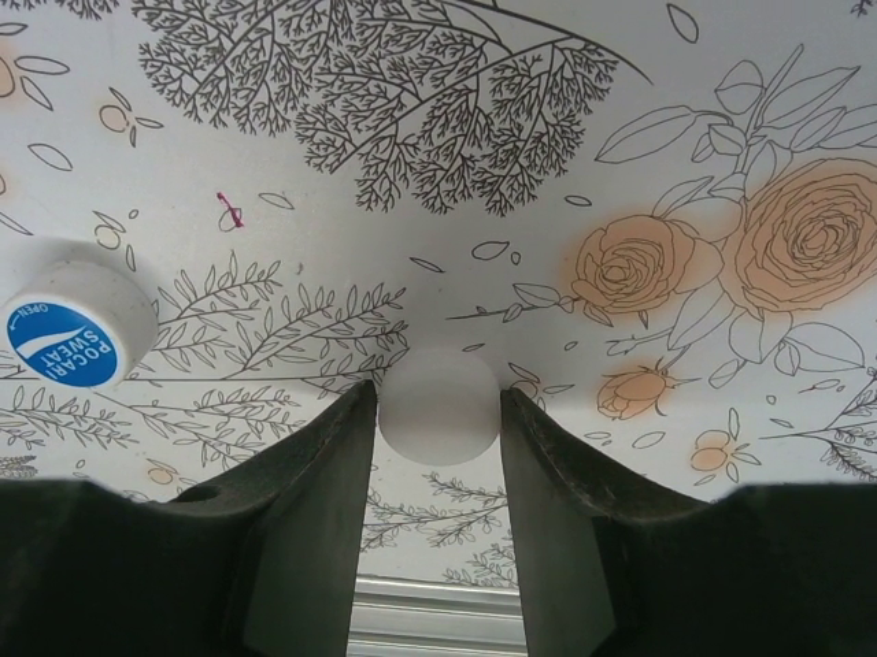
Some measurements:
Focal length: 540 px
Prompt: If this photo were rotated 180 degrees, would the blue cap near (62, 338) end up left of centre? Format: JSON
Response: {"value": "no"}

Prompt: To approach the blue cap near (62, 338) from the side away from the white cap near (436, 403), do I come in from the left or right, in the camera view? Format: JSON
Response: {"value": "left"}

